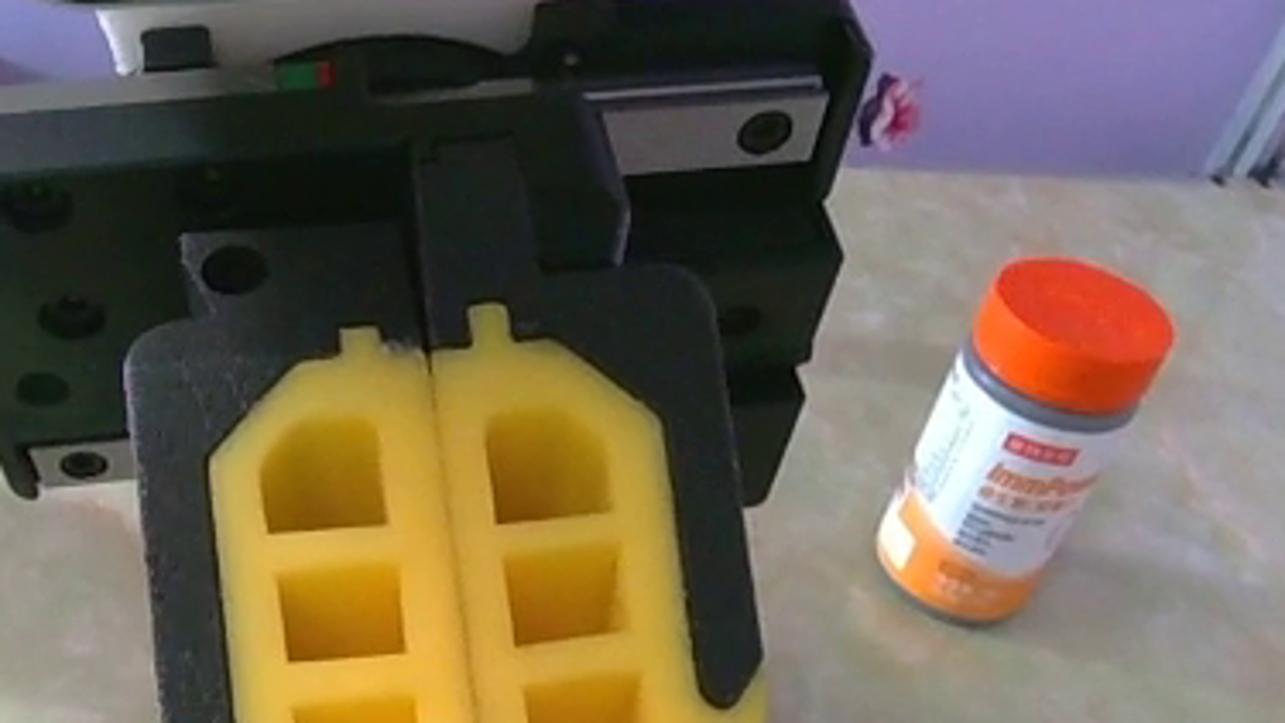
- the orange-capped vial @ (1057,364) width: 5 cm.
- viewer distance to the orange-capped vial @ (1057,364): 36 cm.
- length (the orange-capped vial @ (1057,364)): 12 cm.
